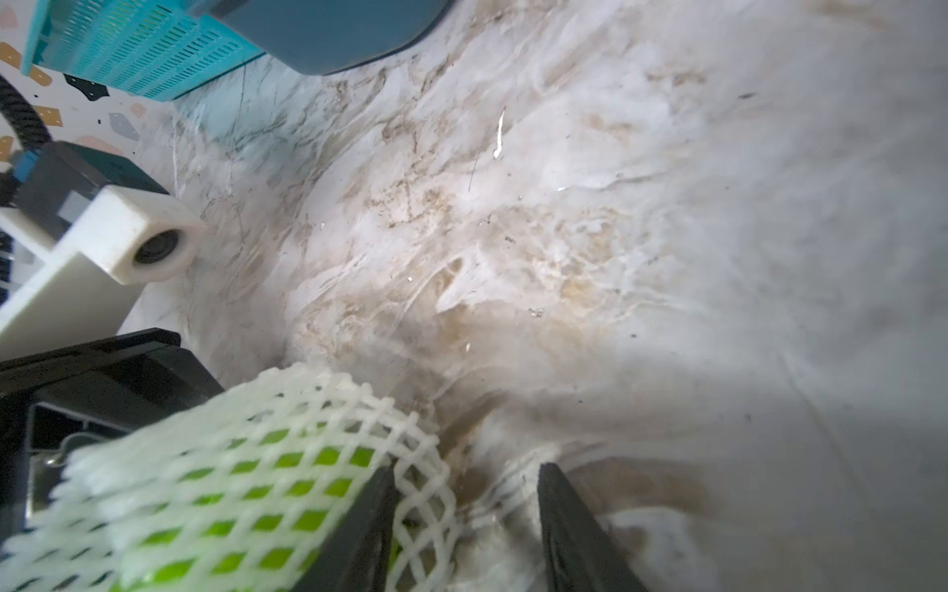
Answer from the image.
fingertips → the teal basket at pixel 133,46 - 404 millimeters.
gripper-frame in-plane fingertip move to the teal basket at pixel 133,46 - Left 276 millimeters, up 136 millimeters.
